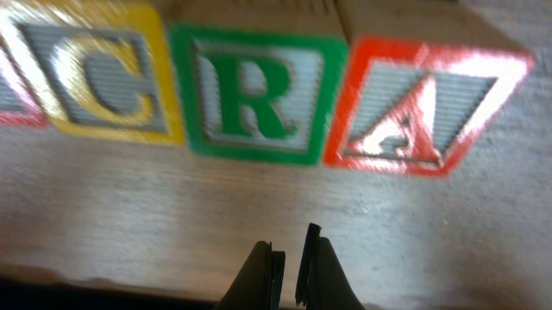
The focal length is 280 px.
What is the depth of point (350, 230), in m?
0.137
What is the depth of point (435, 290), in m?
0.177
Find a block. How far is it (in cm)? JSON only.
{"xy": [260, 50], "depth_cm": 4.7}
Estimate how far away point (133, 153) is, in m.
0.110
